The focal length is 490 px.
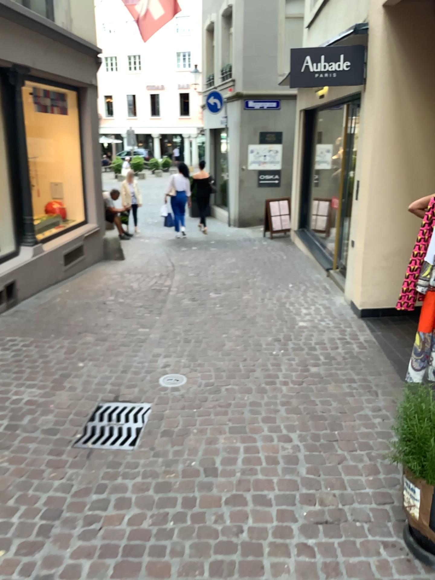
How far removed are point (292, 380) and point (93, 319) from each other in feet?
7.51

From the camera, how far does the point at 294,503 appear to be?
2289 mm

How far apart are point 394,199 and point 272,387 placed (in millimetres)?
2324

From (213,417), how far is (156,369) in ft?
2.87

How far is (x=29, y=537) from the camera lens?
210 centimetres

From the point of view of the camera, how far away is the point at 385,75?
14.4 ft

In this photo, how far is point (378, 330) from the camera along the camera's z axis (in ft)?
15.1

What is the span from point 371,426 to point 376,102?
9.73ft

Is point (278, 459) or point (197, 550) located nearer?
point (197, 550)

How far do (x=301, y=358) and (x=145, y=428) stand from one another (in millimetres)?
1515

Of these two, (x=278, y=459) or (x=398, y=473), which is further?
(x=278, y=459)

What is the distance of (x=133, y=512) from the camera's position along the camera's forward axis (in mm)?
2254

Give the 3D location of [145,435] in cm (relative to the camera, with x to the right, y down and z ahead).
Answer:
(-43, 91, 293)

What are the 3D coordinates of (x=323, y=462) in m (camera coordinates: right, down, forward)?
(0.57, 0.95, 2.60)

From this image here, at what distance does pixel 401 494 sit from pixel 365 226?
3.04 metres

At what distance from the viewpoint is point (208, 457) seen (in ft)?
8.75

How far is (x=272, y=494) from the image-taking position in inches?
92.7

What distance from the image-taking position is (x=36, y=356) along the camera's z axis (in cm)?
402

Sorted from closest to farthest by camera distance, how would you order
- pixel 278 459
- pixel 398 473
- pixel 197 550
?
pixel 197 550 < pixel 398 473 < pixel 278 459

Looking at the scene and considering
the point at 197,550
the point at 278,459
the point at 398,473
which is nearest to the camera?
the point at 197,550

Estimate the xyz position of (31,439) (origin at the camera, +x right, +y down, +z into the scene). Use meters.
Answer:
(-1.08, 0.91, 2.86)

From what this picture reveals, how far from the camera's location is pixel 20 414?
3.12 m
